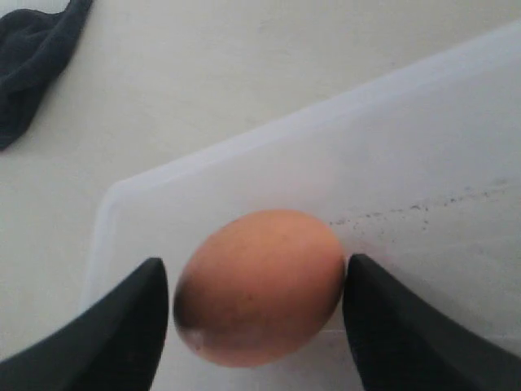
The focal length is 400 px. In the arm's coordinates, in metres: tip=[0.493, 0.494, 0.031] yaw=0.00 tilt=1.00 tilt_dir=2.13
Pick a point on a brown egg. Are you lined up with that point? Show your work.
Brown egg: at (259, 287)
Going straight down, the gripper lands at: (257, 284)
Offset right in the image ~ 0.013 m
Offset up in the image ~ -0.004 m
Image right, in the arm's axes = (cos(yaw), sin(yaw)) = (cos(0.00), sin(0.00)) = (1.000, 0.000)
Image up, in the arm's axes = (-sin(yaw), cos(yaw)) = (0.000, 1.000)
Move = offset right * image right + offset up * image up = 0.013 * (1.000, 0.000) + (-0.004) * (0.000, 1.000) = (0.013, -0.004) m
Goal = tip + move = (0.493, 0.494) + (0.013, -0.004) = (0.506, 0.490) m
Length of the move = sqrt(0.013**2 + (-0.004)**2) = 0.014 m
Lined up (within 0.02 m)? 0.014 < 0.02, so yes
